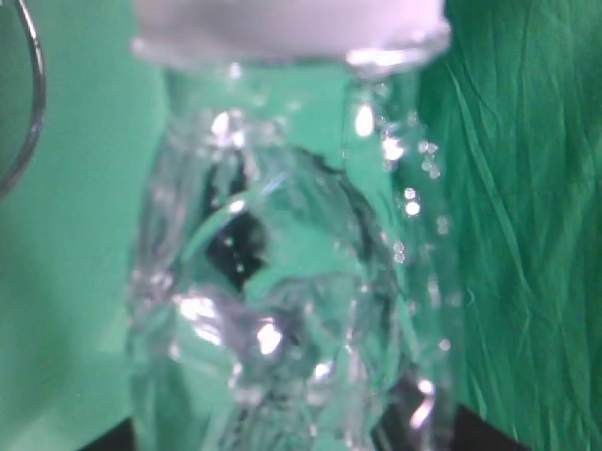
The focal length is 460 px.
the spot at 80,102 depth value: 0.197 m
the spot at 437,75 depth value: 0.418 m
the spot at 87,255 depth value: 0.188 m
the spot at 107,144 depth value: 0.203 m
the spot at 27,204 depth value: 0.174 m
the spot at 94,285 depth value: 0.189 m
